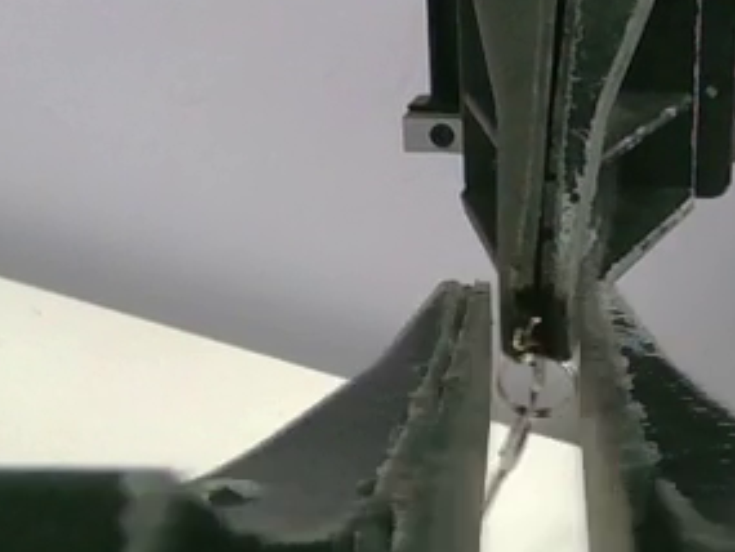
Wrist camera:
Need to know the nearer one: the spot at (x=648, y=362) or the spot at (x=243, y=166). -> the spot at (x=648, y=362)
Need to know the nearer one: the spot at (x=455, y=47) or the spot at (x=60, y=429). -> the spot at (x=455, y=47)
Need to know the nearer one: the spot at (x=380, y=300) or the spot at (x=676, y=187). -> the spot at (x=676, y=187)
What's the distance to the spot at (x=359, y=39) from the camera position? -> around 0.749 m
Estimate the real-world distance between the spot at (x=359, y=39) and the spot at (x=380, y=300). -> around 0.228 m
